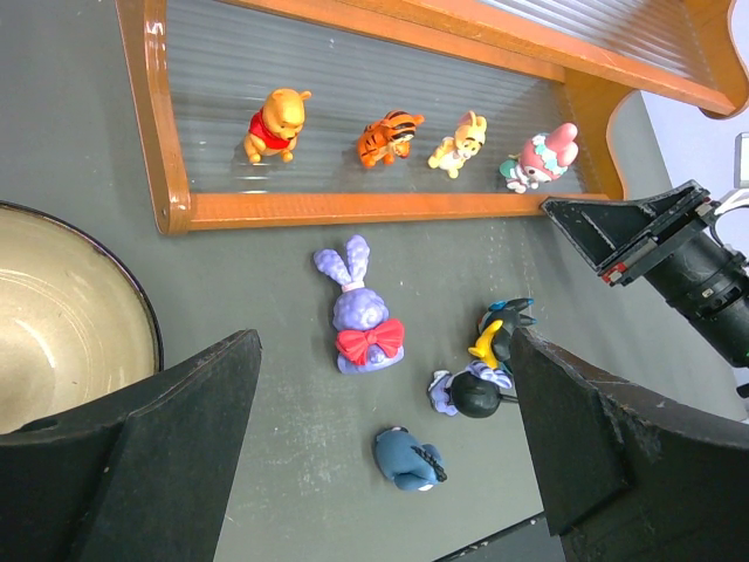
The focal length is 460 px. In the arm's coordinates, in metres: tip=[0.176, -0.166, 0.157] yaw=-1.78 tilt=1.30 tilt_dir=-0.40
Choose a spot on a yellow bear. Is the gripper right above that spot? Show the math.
Yellow bear: at (276, 125)
Spot straight below the gripper: (243, 392)
Offset right in the image: about -0.016 m (as if seen from straight overhead; perspective puts the point's pixel right of the landing spot)
Offset up in the image: about 0.143 m
Image right, in the arm's axes = (cos(yaw), sin(yaw)) = (cos(-1.78), sin(-1.78)) = (-0.208, -0.978)
Image up, in the arm's axes = (-sin(yaw), cos(yaw)) = (0.978, -0.208)
Move = offset right * image right + offset up * image up = -0.016 * (-0.208, -0.978) + 0.143 * (0.978, -0.208) = (0.143, -0.014) m
New position = tip + move = (0.176, -0.166) + (0.143, -0.014) = (0.319, -0.180) m
Length of the move = sqrt(0.143^2 + (-0.014)^2) = 0.144 m
Lined up (within 0.02 m)? 0.144 >= 0.02, so no
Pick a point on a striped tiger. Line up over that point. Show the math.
Striped tiger: at (387, 134)
Spot straight below the gripper: (243, 392)
Offset right in the image: about 0.060 m
Offset up in the image: about 0.170 m
Image right, in the arm's axes = (cos(yaw), sin(yaw)) = (cos(-1.78), sin(-1.78)) = (-0.208, -0.978)
Image up, in the arm's axes = (-sin(yaw), cos(yaw)) = (0.978, -0.208)
Move = offset right * image right + offset up * image up = 0.060 * (-0.208, -0.978) + 0.170 * (0.978, -0.208) = (0.154, -0.094) m
New position = tip + move = (0.176, -0.166) + (0.154, -0.094) = (0.330, -0.260) m
Length of the move = sqrt(0.154^2 + (-0.094)^2) = 0.180 m
Already lined up (within 0.02 m)? 0.180 >= 0.02, so no
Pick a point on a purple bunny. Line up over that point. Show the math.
Purple bunny: at (362, 310)
Spot straight below the gripper: (243, 392)
Offset right in the image: about 0.060 m
Offset up in the image: about 0.053 m
Image right, in the arm's axes = (cos(yaw), sin(yaw)) = (cos(-1.78), sin(-1.78)) = (-0.208, -0.978)
Image up, in the arm's axes = (-sin(yaw), cos(yaw)) = (0.978, -0.208)
Move = offset right * image right + offset up * image up = 0.060 * (-0.208, -0.978) + 0.053 * (0.978, -0.208) = (0.039, -0.070) m
New position = tip + move = (0.176, -0.166) + (0.039, -0.070) = (0.215, -0.236) m
Length of the move = sqrt(0.039^2 + (-0.070)^2) = 0.080 m
Already lined up (within 0.02 m)? 0.080 >= 0.02, so no
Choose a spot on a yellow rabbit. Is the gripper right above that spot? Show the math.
Yellow rabbit: at (459, 143)
Spot straight below the gripper: (243, 392)
Offset right in the image: about 0.130 m
Offset up in the image: about 0.194 m
Image right, in the arm's axes = (cos(yaw), sin(yaw)) = (cos(-1.78), sin(-1.78)) = (-0.208, -0.978)
Image up, in the arm's axes = (-sin(yaw), cos(yaw)) = (0.978, -0.208)
Move = offset right * image right + offset up * image up = 0.130 * (-0.208, -0.978) + 0.194 * (0.978, -0.208) = (0.163, -0.167) m
New position = tip + move = (0.176, -0.166) + (0.163, -0.167) = (0.339, -0.333) m
Length of the move = sqrt(0.163^2 + (-0.167)^2) = 0.233 m
Lined up (within 0.02 m)? 0.233 >= 0.02, so no
